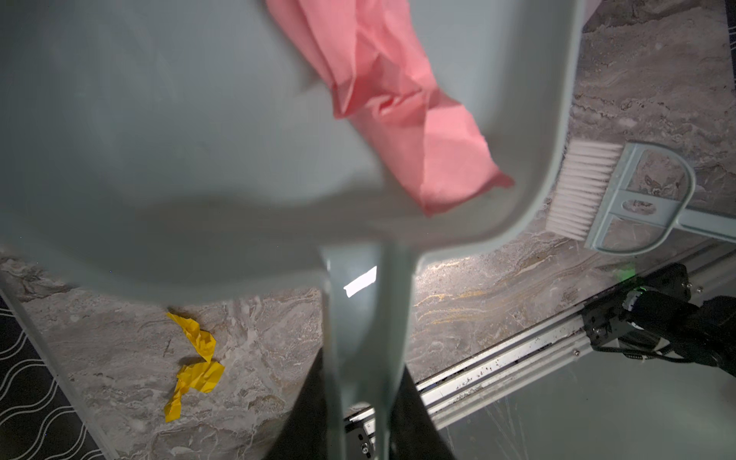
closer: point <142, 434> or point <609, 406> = point <142, 434>
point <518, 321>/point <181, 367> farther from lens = point <518, 321>
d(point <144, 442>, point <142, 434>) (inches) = 0.5
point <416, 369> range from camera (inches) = 16.6
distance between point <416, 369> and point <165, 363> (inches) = 14.8
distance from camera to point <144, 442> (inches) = 15.1
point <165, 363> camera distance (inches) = 14.6
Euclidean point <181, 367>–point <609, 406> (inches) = 28.8
